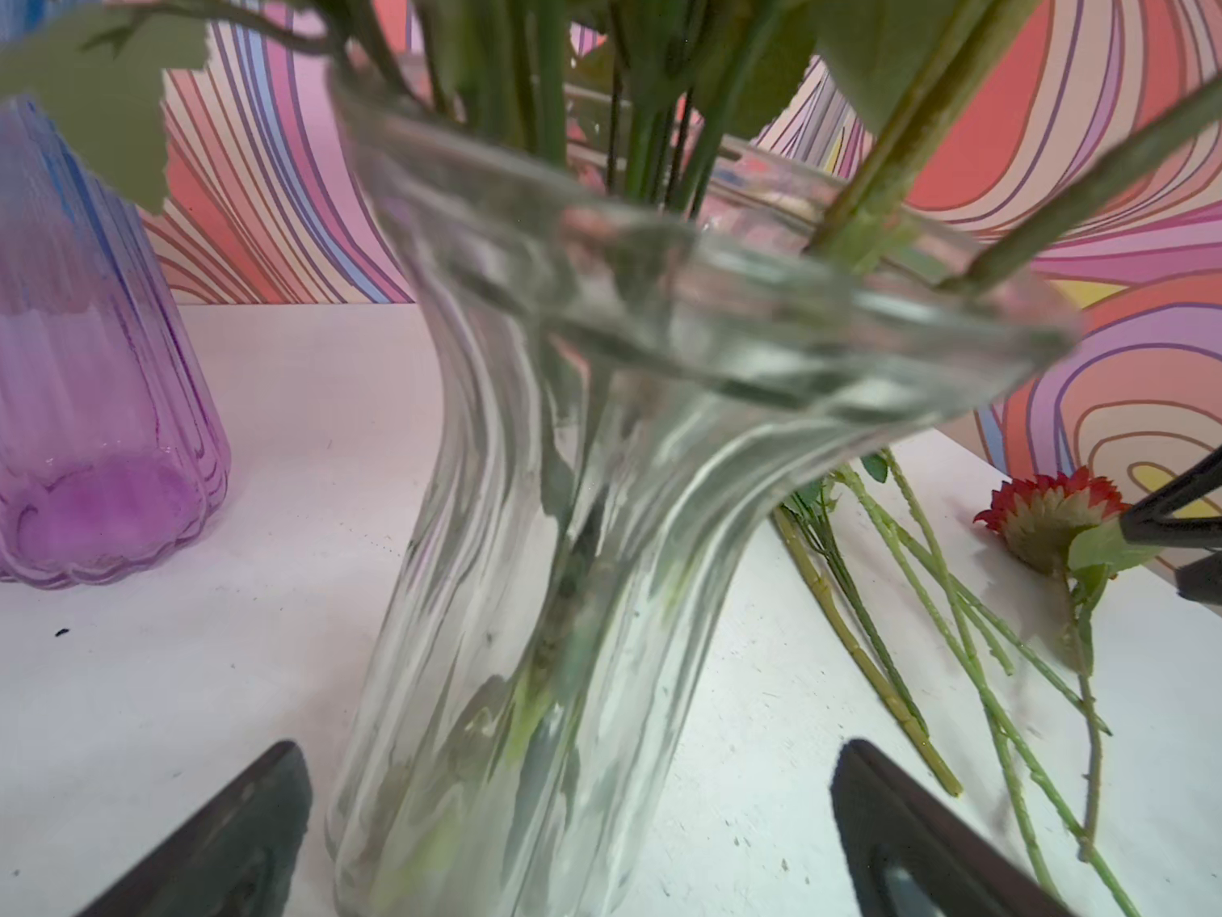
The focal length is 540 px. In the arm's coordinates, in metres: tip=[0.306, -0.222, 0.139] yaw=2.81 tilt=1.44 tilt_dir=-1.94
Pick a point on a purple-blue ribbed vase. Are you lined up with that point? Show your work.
Purple-blue ribbed vase: at (17, 368)
Going straight down, the gripper lands: below the picture
Error right in the picture ~ -0.181 m
Error up in the picture ~ 0.122 m
Picture right, in the arm's axes = (cos(yaw), sin(yaw)) = (cos(2.81), sin(2.81)) = (-0.946, 0.326)
Picture up, in the arm's axes = (-sin(yaw), cos(yaw)) = (-0.326, -0.946)
Move = error right * picture right + error up * picture up = -0.181 * (-0.946, 0.326) + 0.122 * (-0.326, -0.946) = (0.131, -0.174) m
Goal = tip + move = (0.306, -0.222) + (0.131, -0.174) = (0.437, -0.396) m
Distance to move = sqrt(0.131**2 + (-0.174)**2) = 0.218 m
Lined up (within 0.02 m)? 0.218 >= 0.02, so no
